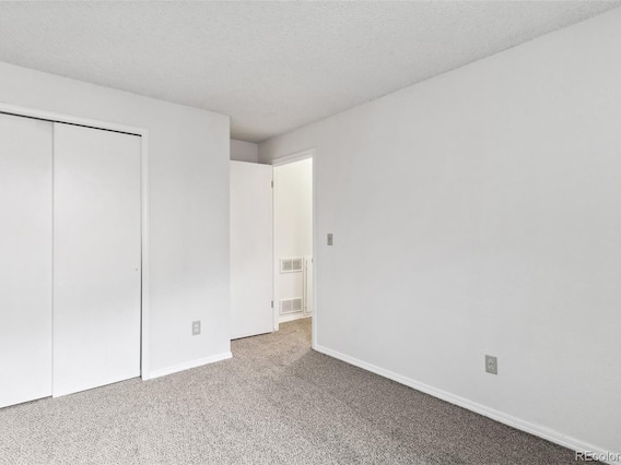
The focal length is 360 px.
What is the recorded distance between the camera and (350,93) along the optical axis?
300cm

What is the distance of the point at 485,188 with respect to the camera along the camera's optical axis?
2.46 meters

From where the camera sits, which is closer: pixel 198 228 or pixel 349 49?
pixel 349 49

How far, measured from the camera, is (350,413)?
7.98 feet

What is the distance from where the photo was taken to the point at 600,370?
78.7 inches

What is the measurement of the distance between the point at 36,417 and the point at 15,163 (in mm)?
1719

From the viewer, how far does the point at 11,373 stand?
2.44 metres

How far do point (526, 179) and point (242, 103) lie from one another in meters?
2.28

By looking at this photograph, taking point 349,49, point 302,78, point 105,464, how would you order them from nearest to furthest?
point 105,464, point 349,49, point 302,78

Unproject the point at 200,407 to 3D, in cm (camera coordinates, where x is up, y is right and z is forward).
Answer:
(-121, -76, 248)

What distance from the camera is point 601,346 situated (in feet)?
6.55

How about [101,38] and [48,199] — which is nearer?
[101,38]

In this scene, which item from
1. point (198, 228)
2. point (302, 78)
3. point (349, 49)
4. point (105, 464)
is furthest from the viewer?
point (198, 228)

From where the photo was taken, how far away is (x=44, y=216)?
101 inches

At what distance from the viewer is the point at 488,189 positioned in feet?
8.02

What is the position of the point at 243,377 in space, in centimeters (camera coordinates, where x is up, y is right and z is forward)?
(-120, -56, 301)

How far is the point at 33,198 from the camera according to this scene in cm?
252

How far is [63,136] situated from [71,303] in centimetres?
125

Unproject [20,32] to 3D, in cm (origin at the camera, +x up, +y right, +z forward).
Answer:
(114, -166, 201)

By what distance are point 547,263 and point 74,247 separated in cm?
319

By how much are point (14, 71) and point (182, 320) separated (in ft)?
7.30

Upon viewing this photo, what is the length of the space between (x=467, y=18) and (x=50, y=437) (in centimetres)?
335

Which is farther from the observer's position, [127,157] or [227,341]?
[227,341]
